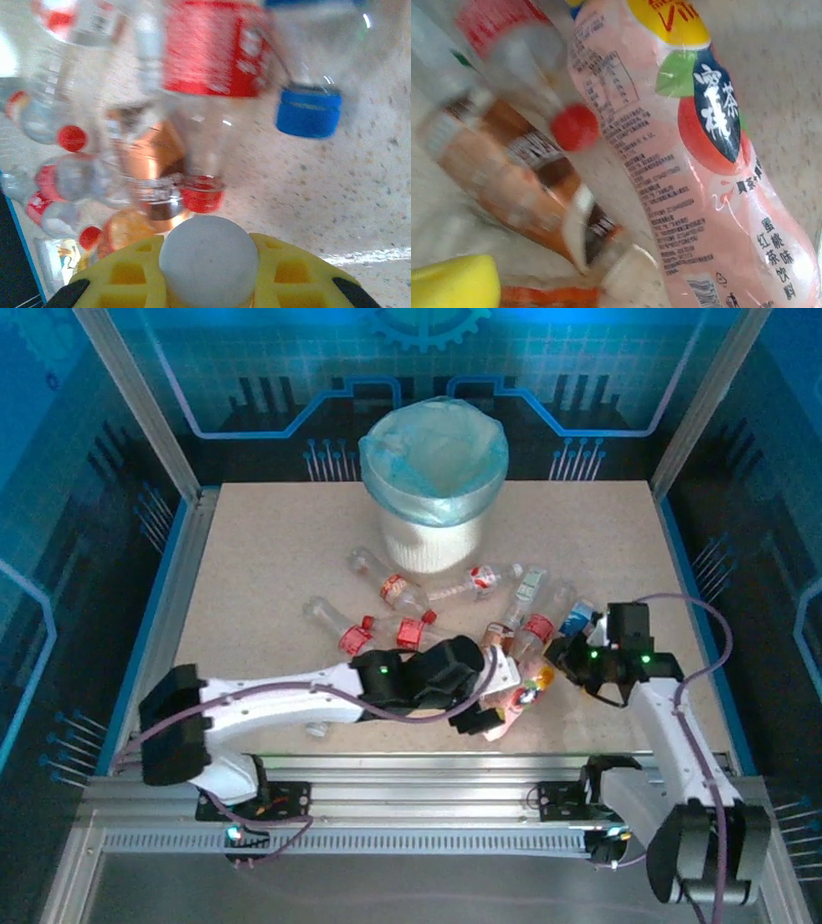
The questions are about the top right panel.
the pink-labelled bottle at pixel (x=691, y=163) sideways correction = Right: 0.9 cm
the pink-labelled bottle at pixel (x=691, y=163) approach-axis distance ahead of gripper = 6.8 cm
